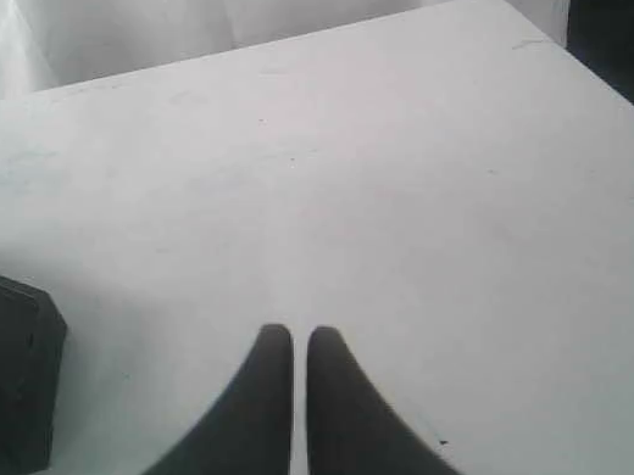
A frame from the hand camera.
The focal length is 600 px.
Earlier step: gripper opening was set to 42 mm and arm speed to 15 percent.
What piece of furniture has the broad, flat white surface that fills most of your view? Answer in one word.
Table
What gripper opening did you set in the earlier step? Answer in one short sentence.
I set the gripper opening to 42 mm.
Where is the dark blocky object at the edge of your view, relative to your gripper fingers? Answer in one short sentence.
The dark blocky object is to the left of my gripper fingers.
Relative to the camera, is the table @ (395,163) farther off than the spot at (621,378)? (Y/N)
Y
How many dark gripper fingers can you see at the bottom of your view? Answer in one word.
Two
